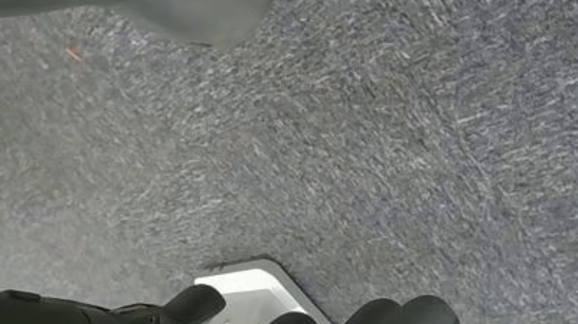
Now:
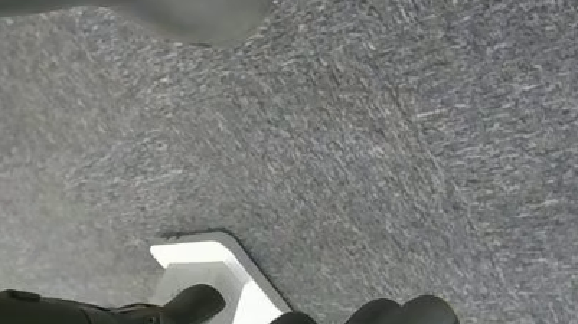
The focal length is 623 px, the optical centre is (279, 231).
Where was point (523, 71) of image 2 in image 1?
[567, 64]
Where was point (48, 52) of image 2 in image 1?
[83, 93]
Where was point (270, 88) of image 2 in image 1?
[304, 108]
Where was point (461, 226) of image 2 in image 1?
[513, 233]
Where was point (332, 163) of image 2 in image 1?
[373, 179]
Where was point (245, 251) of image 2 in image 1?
[290, 276]
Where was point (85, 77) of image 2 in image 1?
[121, 114]
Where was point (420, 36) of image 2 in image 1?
[455, 39]
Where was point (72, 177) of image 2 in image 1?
[114, 216]
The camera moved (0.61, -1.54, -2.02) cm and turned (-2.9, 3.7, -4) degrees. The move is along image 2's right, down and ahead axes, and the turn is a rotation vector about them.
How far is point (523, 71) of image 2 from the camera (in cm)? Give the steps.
Same point in image 1: (567, 64)
Lens distortion: small
With the camera's turn undone = (567, 64) rotated by (2.9, -3.7, 4) degrees = (535, 54)
Shift in y = 54 - 71 = -17 px
Pixels from centre = 54 - 231 = -177 px
Depth = (focal length * move down - pixels from centre * move ahead) / shift = (623 * (-1.54) - (-177) * (-2.02)) / (-17) = (-959.42 - 357.54) / (-17) = -1316.96 / (-17) = 77.5 cm
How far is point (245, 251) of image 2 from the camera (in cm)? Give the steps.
Same point in image 1: (290, 276)
Lens distortion: small
With the camera's turn undone = (290, 276) rotated by (2.9, -3.7, 4) degrees = (248, 244)
Shift in y = 244 - 251 = -7 px, too small to triangulate
Depth: about 148.4 cm
